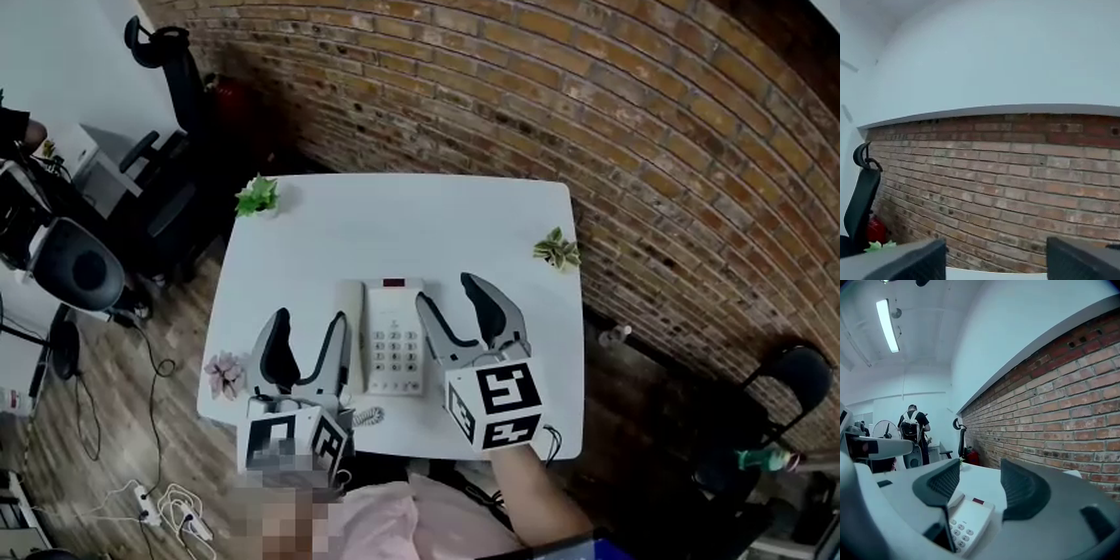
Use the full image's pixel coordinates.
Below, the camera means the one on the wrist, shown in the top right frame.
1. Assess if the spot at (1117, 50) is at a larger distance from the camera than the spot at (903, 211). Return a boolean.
False
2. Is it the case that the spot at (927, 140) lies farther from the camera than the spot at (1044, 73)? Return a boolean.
True
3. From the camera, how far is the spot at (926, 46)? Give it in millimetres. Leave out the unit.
1256
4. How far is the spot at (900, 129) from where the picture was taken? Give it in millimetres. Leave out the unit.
1300
